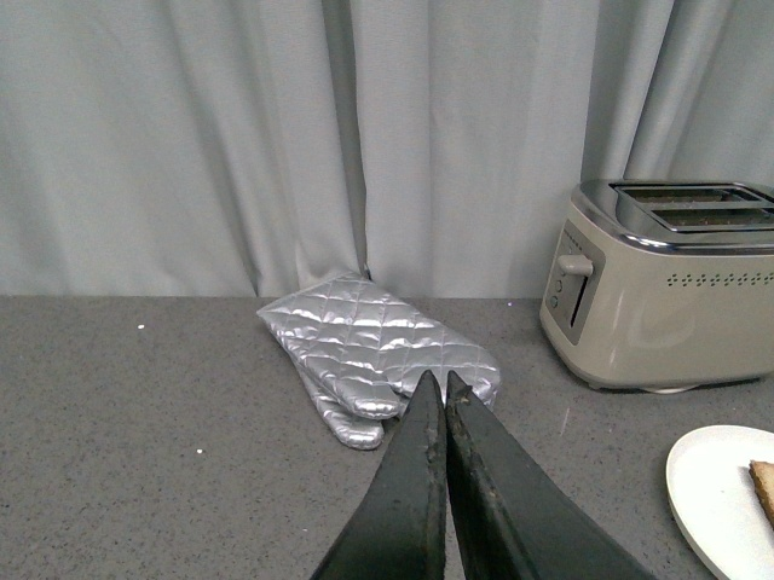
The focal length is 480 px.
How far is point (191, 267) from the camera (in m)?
0.638
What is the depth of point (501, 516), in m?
0.063
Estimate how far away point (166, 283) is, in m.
0.652
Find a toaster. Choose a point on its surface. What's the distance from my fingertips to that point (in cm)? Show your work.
Where the fingertips would meet: pixel (435, 384), depth ≈ 10.2 cm
Toaster: pixel (657, 305), depth ≈ 44.4 cm
Ahead = object depth - fingertip depth = 44.4 - 10.2 = 34.2 cm
Right of the fingertips ≈ 24.0 cm
Down from the fingertips ≈ -1.1 cm
Distance = √(ahead² + right² + down²) = √(34.2² + 24.0² + (-1.1)²) = 41.8 cm
